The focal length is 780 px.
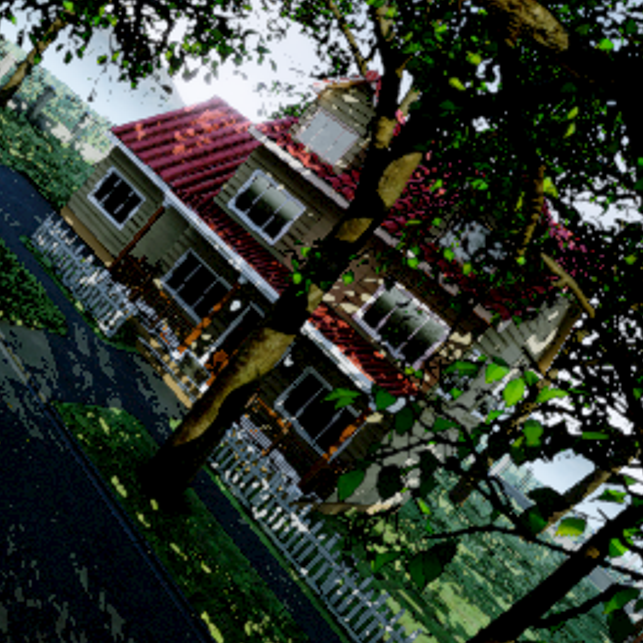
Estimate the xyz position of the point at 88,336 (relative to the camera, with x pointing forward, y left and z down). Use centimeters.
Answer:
(1748, 542, 33)

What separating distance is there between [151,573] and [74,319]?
25.3ft

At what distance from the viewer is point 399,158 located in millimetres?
13607

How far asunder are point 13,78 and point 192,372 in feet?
63.2

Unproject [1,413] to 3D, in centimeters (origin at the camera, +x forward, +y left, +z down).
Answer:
(1160, 499, 144)

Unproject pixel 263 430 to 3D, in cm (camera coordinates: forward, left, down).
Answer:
(2060, 166, 268)

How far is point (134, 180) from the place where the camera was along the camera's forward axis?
2451 cm

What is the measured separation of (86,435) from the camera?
13471mm

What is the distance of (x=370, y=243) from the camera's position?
20.7m

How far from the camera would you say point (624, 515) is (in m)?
16.0

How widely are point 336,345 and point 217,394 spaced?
5146 mm

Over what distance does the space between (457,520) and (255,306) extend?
17.7m

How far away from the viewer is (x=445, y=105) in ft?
26.6

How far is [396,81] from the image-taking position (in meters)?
13.0

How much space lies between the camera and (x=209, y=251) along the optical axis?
2208 cm

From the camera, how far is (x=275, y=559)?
1572 centimetres

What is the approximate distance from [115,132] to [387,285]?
1790 centimetres

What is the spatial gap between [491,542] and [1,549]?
3142 cm
